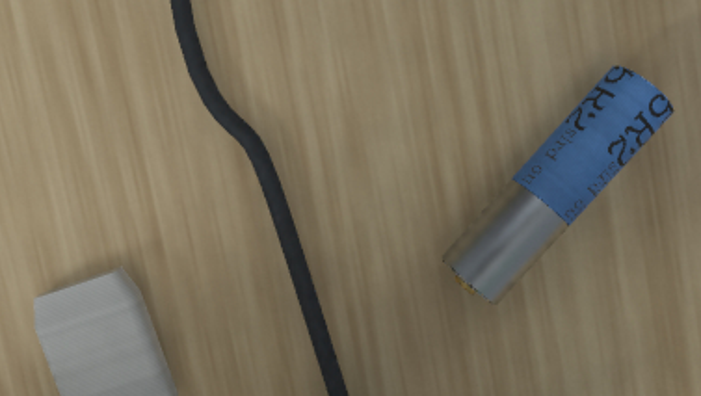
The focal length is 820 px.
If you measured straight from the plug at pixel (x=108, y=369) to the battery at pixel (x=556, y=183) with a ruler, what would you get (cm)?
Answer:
around 9.6 cm
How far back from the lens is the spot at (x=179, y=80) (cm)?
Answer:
around 16.6 cm
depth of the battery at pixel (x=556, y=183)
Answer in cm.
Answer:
around 15.7 cm
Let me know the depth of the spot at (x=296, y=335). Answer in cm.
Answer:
around 17.3 cm
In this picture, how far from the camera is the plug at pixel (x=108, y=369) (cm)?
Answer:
around 16.4 cm
